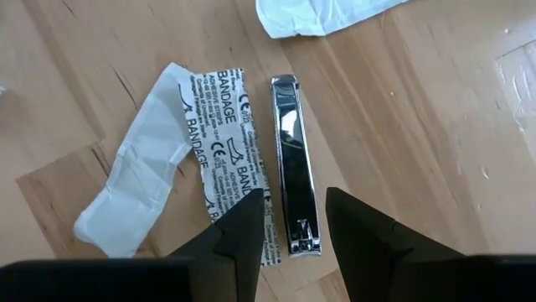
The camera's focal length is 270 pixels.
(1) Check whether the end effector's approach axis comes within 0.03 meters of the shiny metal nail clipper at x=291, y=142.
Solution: Yes
